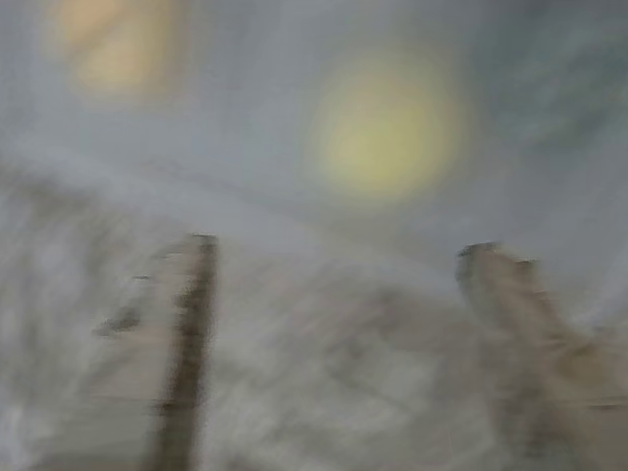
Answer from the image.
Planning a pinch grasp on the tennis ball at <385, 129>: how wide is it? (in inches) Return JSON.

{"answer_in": 2.9}

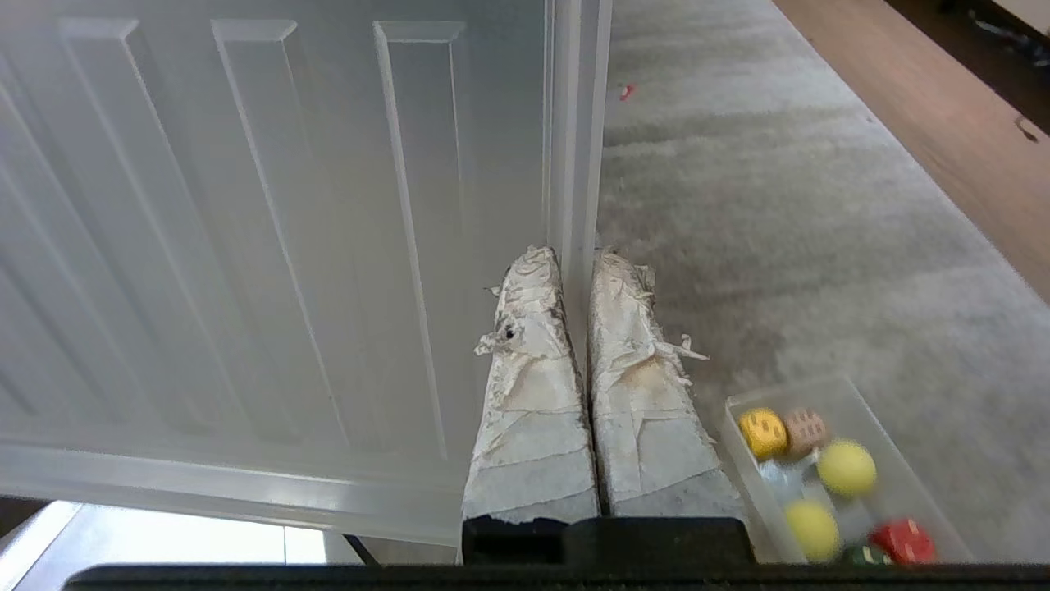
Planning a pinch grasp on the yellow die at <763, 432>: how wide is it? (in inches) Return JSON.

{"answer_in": 2.1}

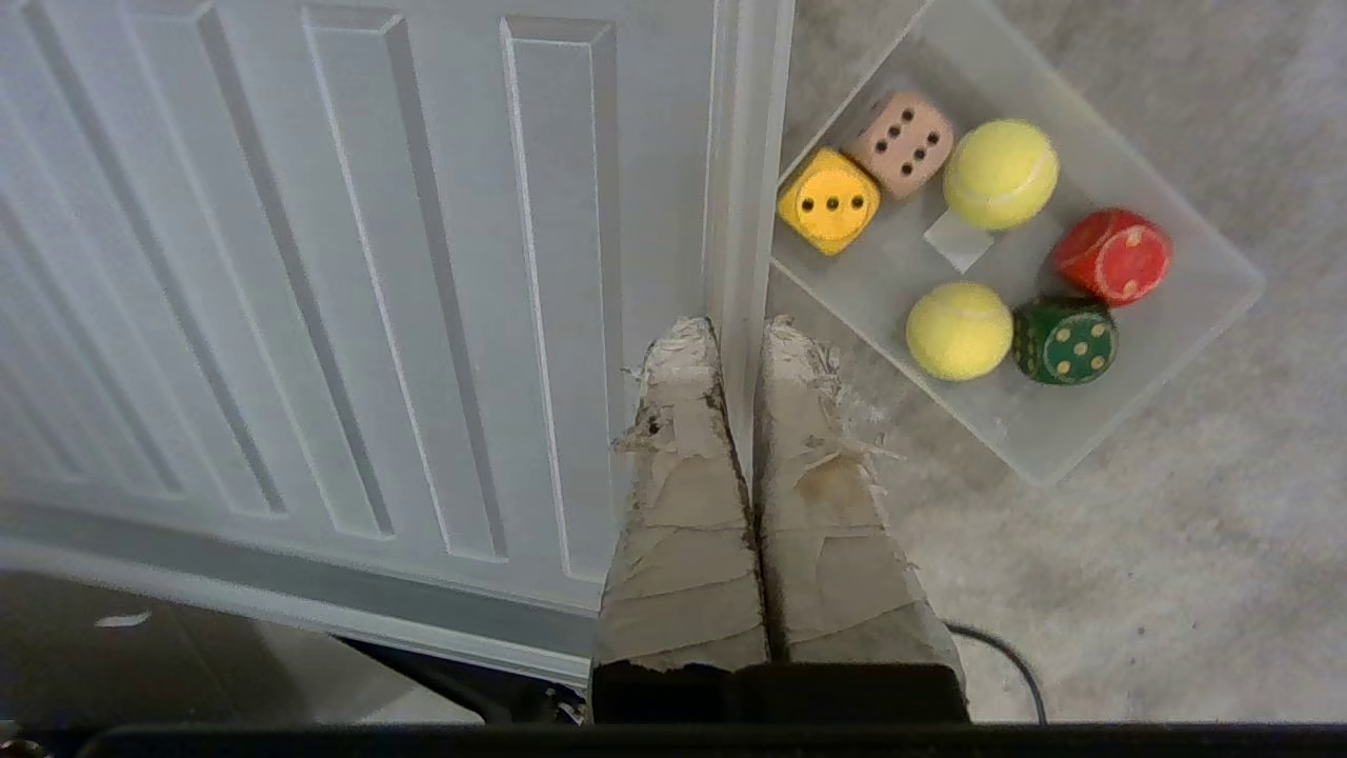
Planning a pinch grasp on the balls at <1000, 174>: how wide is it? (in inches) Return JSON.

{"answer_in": 2.4}

